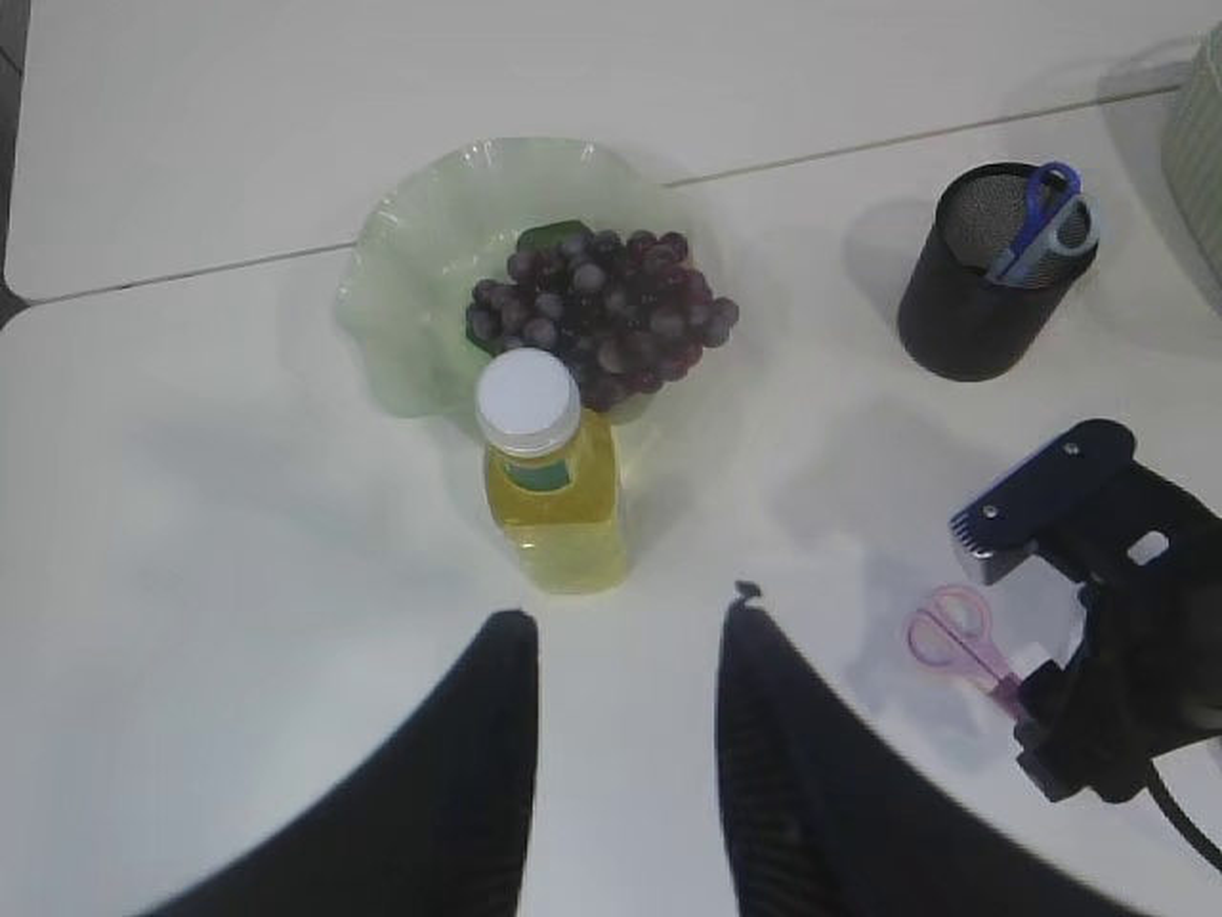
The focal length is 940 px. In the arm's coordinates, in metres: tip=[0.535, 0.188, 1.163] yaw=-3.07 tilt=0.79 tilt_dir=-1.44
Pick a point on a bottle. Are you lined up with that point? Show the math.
Bottle: at (545, 480)
Where the gripper would land if lowered vertically: (662, 814)
Gap right in the picture ≈ -0.047 m
Gap up in the picture ≈ 0.126 m
Picture right, in the arm's axes = (cos(yaw), sin(yaw)) = (cos(-3.07), sin(-3.07)) = (-0.997, -0.072)
Picture up, in the arm's axes = (-sin(yaw), cos(yaw)) = (0.072, -0.997)
Move = gap right × picture right + gap up × picture up = -0.047 × (-0.997, -0.072) + 0.126 × (0.072, -0.997) = (0.056, -0.122) m
Target = tip + move = (0.535, 0.188) + (0.056, -0.122) = (0.591, 0.066) m
Distance to move = √(0.056² + (-0.122)²) = 0.134 m
Lined up (within 0.02 m)? 0.134 ≥ 0.02, so no
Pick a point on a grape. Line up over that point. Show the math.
Grape: at (602, 316)
Where the gripper would land if lowered vertically: (662, 814)
Gap right in the picture ≈ -0.031 m
Gap up in the picture ≈ 0.263 m
Picture right, in the arm's axes = (cos(yaw), sin(yaw)) = (cos(-3.07), sin(-3.07)) = (-0.997, -0.072)
Picture up, in the arm's axes = (-sin(yaw), cos(yaw)) = (0.072, -0.997)
Move = gap right × picture right + gap up × picture up = -0.031 × (-0.997, -0.072) + 0.263 × (0.072, -0.997) = (0.050, -0.260) m
Target = tip + move = (0.535, 0.188) + (0.050, -0.260) = (0.585, -0.072) m
Distance to move = √(0.050² + (-0.260)²) = 0.265 m
Lined up to begin with (within 0.02 m)? 0.265 ≥ 0.02, so no
